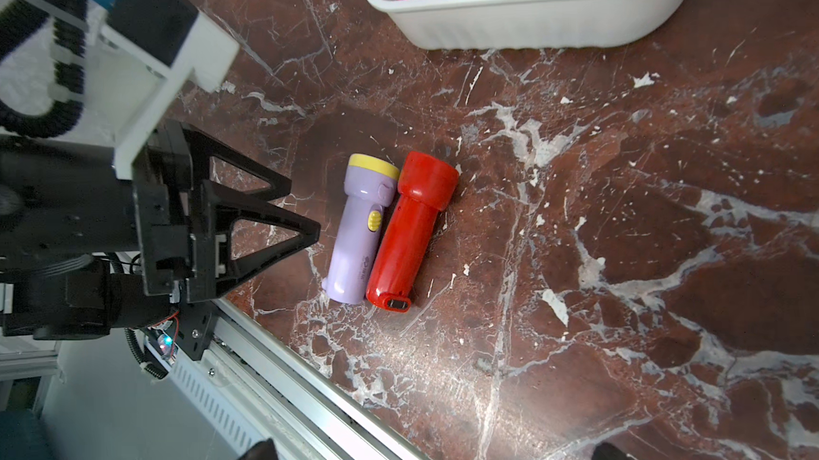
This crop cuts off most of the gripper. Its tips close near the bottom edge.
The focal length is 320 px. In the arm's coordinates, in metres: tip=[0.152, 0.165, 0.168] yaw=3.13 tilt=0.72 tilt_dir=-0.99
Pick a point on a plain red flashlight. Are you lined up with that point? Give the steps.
Plain red flashlight: pixel (429, 179)
Where the gripper would land if lowered vertically: (527, 370)
Error right in the picture: about -0.061 m
Error up in the picture: about 0.133 m
Picture right, in the arm's axes = (cos(yaw), sin(yaw)) = (cos(3.13), sin(3.13)) = (-1.000, 0.012)
Picture up, in the arm's axes = (-sin(yaw), cos(yaw)) = (-0.012, -1.000)
Move = error right * picture right + error up * picture up = -0.061 * (-1.000, 0.012) + 0.133 * (-0.012, -1.000) = (0.059, -0.134) m
Goal = tip + move = (0.152, 0.165) + (0.059, -0.134) = (0.211, 0.031) m
Distance to move = sqrt(0.059^2 + (-0.134)^2) = 0.146 m
Lined up (within 0.02 m)? 0.146 >= 0.02, so no
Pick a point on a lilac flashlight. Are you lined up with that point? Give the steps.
Lilac flashlight: pixel (372, 175)
Where the gripper would land if lowered vertically: (527, 370)
Error right in the picture: about -0.113 m
Error up in the picture: about 0.145 m
Picture right, in the arm's axes = (cos(yaw), sin(yaw)) = (cos(3.13), sin(3.13)) = (-1.000, 0.012)
Picture up, in the arm's axes = (-sin(yaw), cos(yaw)) = (-0.012, -1.000)
Move = error right * picture right + error up * picture up = -0.113 * (-1.000, 0.012) + 0.145 * (-0.012, -1.000) = (0.111, -0.146) m
Goal = tip + move = (0.152, 0.165) + (0.111, -0.146) = (0.263, 0.019) m
Distance to move = sqrt(0.111^2 + (-0.146)^2) = 0.183 m
Lined up (within 0.02 m)? 0.183 >= 0.02, so no
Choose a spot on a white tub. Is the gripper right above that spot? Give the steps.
White tub: pixel (524, 17)
Where the gripper would land if lowered vertically: (527, 370)
Error right in the picture: about 0.013 m
Error up in the picture: about 0.224 m
Picture right, in the arm's axes = (cos(yaw), sin(yaw)) = (cos(3.13), sin(3.13)) = (-1.000, 0.012)
Picture up, in the arm's axes = (-sin(yaw), cos(yaw)) = (-0.012, -1.000)
Move = error right * picture right + error up * picture up = 0.013 * (-1.000, 0.012) + 0.224 * (-0.012, -1.000) = (-0.016, -0.224) m
Goal = tip + move = (0.152, 0.165) + (-0.016, -0.224) = (0.136, -0.059) m
Distance to move = sqrt((-0.016)^2 + (-0.224)^2) = 0.225 m
Lined up (within 0.02 m)? 0.225 >= 0.02, so no
